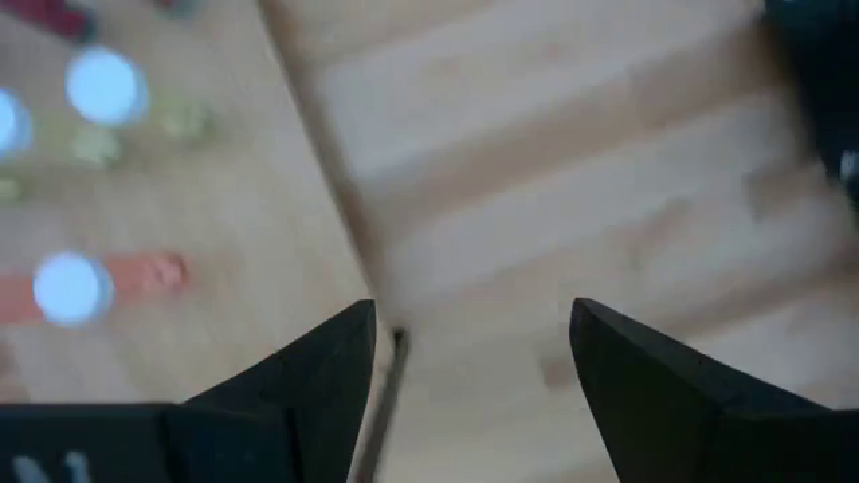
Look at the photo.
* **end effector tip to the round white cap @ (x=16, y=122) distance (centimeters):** 19.4
